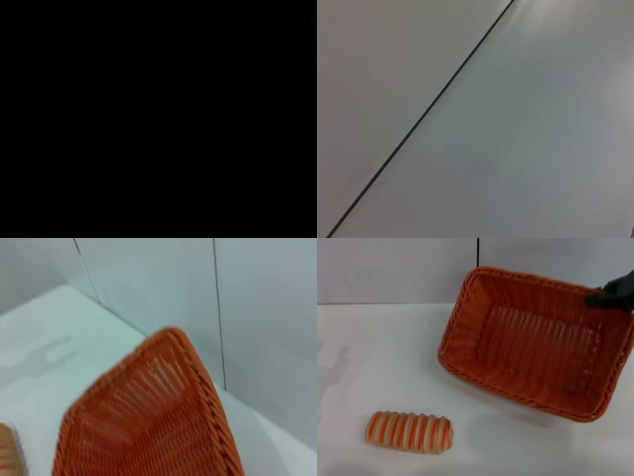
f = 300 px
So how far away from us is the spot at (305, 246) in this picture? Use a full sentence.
The camera is separated from the spot at (305, 246) by 23.0 centimeters.
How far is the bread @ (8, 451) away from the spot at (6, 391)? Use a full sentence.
The distance from the bread @ (8, 451) to the spot at (6, 391) is 15.5 centimeters.
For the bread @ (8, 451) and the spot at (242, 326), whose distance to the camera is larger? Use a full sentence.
Of the bread @ (8, 451) and the spot at (242, 326), the more distant from the viewpoint is the bread @ (8, 451).
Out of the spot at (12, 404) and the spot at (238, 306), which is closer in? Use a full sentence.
Of the spot at (12, 404) and the spot at (238, 306), the lower depth value goes to the spot at (238, 306).
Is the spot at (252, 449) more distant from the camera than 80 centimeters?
No.
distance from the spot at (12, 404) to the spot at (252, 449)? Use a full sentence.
distance from the spot at (12, 404) to the spot at (252, 449) is roughly 40.4 centimeters
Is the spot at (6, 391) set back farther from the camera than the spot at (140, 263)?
Yes.
